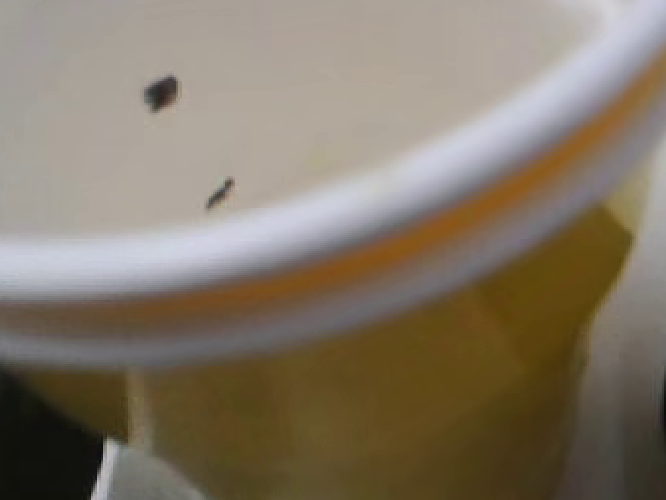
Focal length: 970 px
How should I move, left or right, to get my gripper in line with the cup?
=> Left.
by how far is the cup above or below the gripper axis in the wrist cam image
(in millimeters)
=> Up 44 millimeters.
